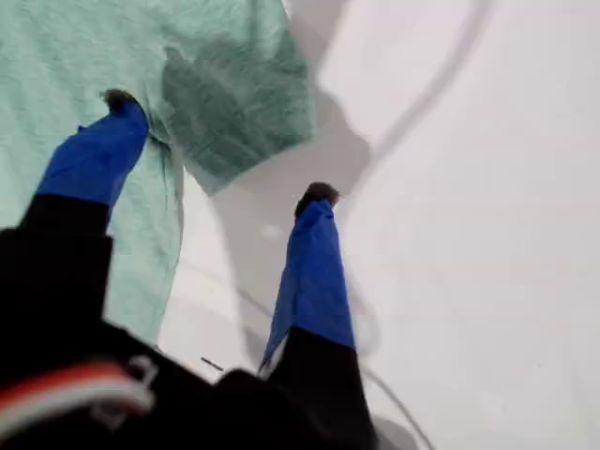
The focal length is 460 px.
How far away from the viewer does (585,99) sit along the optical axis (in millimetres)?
178

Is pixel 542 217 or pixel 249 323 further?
pixel 249 323

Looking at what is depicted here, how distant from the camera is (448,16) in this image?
17.8 centimetres

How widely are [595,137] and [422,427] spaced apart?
186 mm

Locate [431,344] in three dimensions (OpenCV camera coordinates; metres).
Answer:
(0.072, 0.064, 0.247)

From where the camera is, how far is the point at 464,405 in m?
0.260

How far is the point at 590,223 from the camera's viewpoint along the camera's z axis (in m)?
0.198

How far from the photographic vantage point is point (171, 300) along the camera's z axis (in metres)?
0.286

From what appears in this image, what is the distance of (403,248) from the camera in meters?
0.227

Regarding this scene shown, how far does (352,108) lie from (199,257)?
0.401 feet

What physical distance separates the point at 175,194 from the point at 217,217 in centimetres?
2.7

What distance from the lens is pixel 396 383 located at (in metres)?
0.265

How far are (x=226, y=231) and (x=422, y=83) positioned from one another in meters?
0.124

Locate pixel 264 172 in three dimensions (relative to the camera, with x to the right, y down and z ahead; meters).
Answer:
(-0.016, -0.026, 0.229)

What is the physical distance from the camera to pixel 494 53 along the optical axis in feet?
0.589

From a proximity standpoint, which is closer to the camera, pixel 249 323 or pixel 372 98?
pixel 372 98

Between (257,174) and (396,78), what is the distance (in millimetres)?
80

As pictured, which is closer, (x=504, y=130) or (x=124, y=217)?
(x=504, y=130)

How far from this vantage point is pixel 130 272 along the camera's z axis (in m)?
0.286

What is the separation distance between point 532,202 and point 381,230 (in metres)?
0.066

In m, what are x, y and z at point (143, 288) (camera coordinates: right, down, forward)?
(-0.096, 0.040, 0.290)
